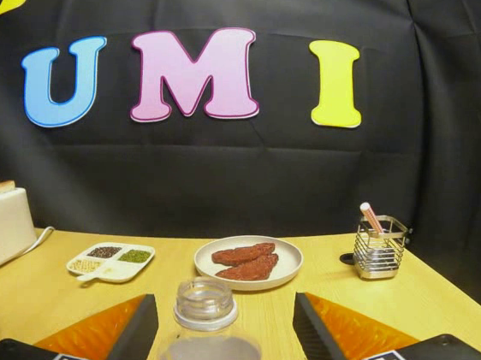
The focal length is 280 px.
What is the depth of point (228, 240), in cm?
58.3
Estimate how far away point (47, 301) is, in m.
0.335
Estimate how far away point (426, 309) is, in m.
0.299
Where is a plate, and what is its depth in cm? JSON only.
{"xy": [285, 269], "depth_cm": 46.3}
